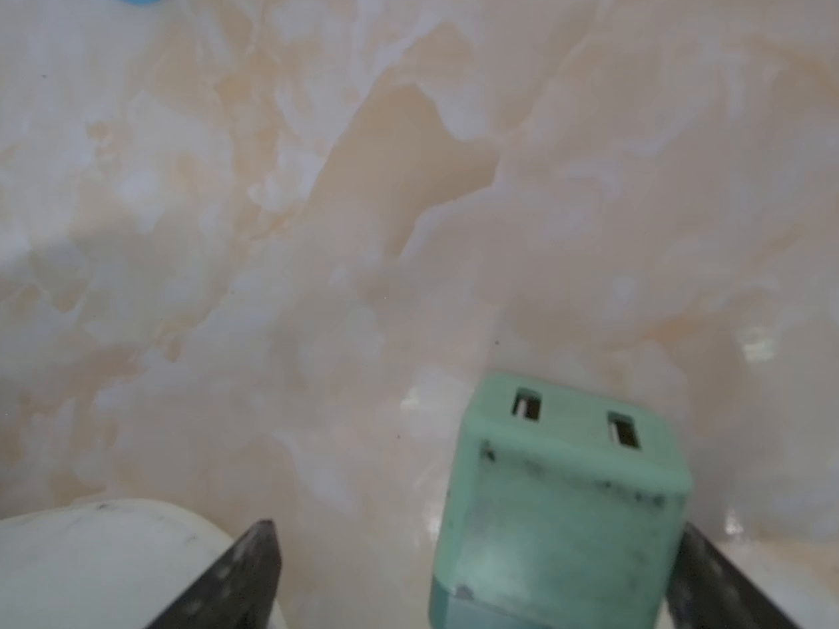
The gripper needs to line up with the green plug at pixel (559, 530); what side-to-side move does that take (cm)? 1.4 cm right.
